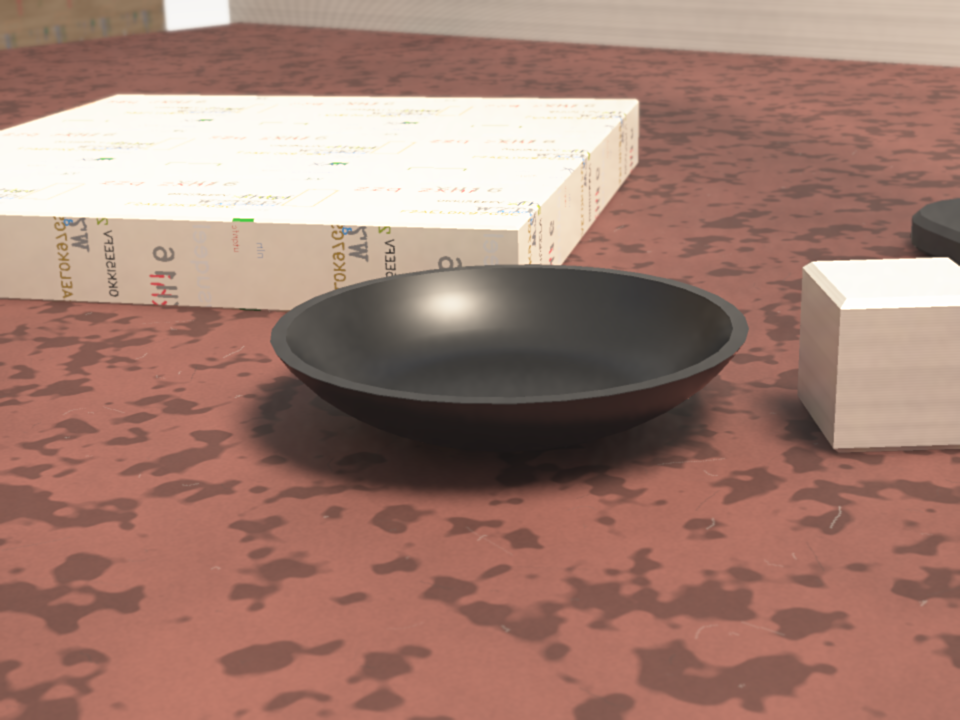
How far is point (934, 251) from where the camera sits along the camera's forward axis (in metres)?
0.397

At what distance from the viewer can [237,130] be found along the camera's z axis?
0.492 metres

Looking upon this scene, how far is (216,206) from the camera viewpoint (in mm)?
377

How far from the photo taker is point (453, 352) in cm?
31.9

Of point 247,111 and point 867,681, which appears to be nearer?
point 867,681

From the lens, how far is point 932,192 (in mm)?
483

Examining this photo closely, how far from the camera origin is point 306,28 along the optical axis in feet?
3.526

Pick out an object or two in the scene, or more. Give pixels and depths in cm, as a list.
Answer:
- cube (882, 353): 26.4 cm
- box (296, 193): 39.0 cm

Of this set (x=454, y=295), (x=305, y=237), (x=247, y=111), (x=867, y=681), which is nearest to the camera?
(x=867, y=681)

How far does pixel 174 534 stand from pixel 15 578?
0.026 m

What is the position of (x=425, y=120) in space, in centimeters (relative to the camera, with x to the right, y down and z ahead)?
(-1.8, -8.1, 50.2)

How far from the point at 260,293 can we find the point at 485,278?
0.219ft

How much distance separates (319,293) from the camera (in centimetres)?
36.4

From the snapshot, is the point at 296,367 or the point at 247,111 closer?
the point at 296,367

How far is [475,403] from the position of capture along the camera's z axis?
0.247 m

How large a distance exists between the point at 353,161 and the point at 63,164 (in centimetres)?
8.7

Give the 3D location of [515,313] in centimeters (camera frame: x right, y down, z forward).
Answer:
(0.8, -1.0, 32.7)

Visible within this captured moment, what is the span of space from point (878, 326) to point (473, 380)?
8.3 cm
